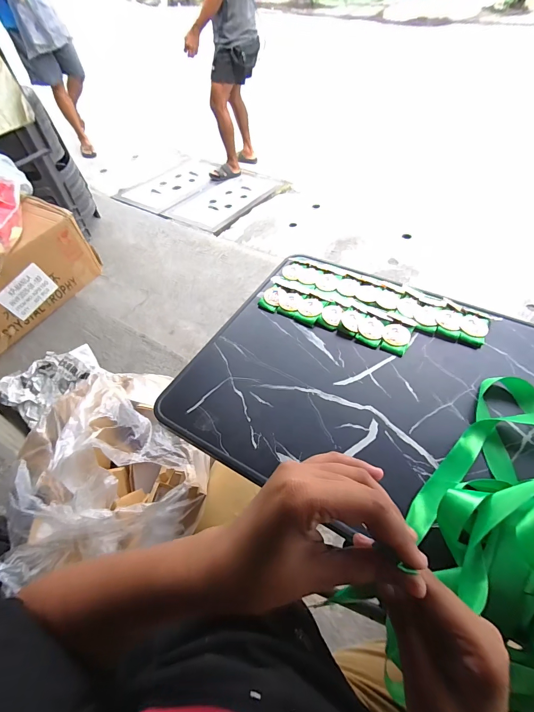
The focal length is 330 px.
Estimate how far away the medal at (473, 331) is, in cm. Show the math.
Edge pixels: (473, 314), (474, 347)
True size ≈ 4.8 cm
Size in pixels = √((474 - 473)² + (347 - 314)²) = 33 px
Distance = focal length · true size / size in pixels = 330 · 4.8 / 33 = 48.0 cm
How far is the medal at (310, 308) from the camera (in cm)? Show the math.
Edge pixels: (297, 307), (323, 307)
True size ≈ 4.0 cm
Size in pixels = 323 - 297 = 26 px
Distance = focal length · true size / size in pixels = 330 · 4.0 / 26 = 50.8 cm
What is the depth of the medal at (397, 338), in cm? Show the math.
Edge pixels: (400, 324), (391, 353)
True size ≈ 4.4 cm
Size in pixels = √((400 - 391)² + (353 - 324)²) = 30 px
Distance = focal length · true size / size in pixels = 330 · 4.4 / 30 = 48.4 cm
